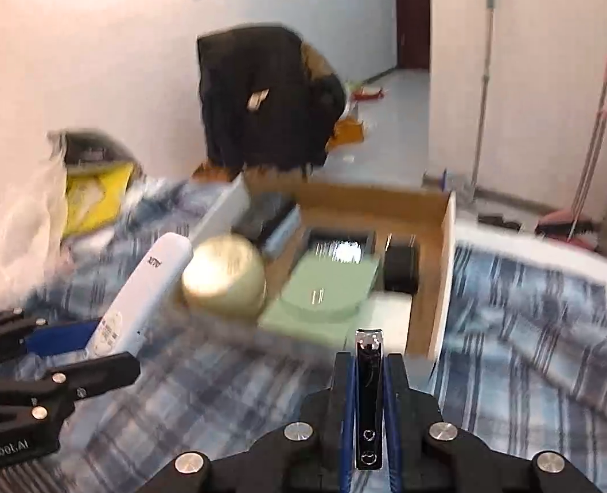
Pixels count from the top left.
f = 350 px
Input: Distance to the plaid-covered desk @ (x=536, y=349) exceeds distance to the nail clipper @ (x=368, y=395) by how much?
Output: 12 cm.
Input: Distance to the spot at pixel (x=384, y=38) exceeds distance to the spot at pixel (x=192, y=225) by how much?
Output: 307 cm.
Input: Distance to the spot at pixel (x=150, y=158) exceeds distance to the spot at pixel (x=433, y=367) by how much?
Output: 154 cm.
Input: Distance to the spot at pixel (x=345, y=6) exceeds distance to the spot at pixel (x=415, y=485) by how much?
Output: 266 cm.
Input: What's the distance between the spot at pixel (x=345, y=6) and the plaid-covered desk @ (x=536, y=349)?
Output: 341 cm.
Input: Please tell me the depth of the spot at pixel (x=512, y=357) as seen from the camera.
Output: 23 cm.
